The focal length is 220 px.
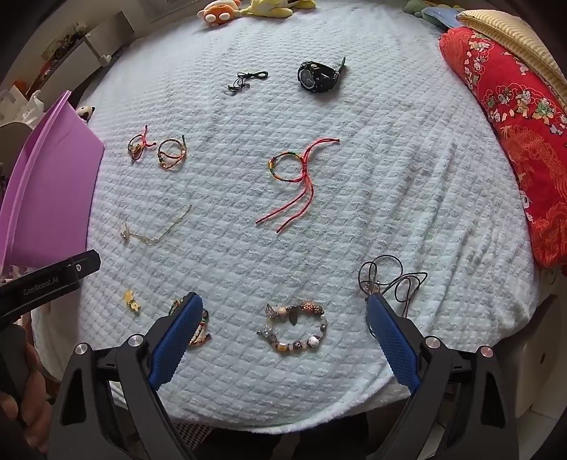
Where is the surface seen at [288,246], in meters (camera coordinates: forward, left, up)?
(0.248, -0.005, -0.006)

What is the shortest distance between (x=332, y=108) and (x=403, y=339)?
0.336 m

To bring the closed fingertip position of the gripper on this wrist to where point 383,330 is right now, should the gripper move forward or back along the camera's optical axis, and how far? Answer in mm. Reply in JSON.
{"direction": "back", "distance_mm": 36}

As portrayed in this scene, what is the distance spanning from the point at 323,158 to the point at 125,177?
337mm

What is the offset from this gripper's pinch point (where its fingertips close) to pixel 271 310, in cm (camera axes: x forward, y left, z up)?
(10.5, 1.5, -4.1)

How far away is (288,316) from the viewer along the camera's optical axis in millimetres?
234

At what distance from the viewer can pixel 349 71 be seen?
318 millimetres

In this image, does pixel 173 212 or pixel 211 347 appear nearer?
pixel 211 347

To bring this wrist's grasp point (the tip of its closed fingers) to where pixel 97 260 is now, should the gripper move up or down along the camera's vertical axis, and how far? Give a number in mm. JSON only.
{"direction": "up", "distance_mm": 20}

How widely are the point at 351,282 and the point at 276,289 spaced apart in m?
0.084

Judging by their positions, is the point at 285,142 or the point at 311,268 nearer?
the point at 311,268

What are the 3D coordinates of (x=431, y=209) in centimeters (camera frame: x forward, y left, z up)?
(24.1, -19.5, 4.2)

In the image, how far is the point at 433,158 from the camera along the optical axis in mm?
256

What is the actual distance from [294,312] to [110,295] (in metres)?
0.286

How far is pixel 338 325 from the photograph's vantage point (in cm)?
22.4

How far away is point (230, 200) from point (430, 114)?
382 millimetres

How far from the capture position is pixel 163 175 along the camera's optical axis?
0.287 meters

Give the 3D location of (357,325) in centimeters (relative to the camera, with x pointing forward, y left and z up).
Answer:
(22.1, -8.2, -9.3)

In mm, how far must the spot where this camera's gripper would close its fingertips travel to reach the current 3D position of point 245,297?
122

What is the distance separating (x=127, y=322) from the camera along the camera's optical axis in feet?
0.795

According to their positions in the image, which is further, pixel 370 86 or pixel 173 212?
pixel 370 86

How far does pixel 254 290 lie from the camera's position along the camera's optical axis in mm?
241

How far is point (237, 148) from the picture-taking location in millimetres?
287

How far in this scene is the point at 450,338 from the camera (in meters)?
0.198

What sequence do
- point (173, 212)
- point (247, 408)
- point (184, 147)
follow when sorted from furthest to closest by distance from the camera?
1. point (184, 147)
2. point (173, 212)
3. point (247, 408)

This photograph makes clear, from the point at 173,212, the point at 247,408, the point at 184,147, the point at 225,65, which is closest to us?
the point at 247,408

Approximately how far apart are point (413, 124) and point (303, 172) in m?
0.217
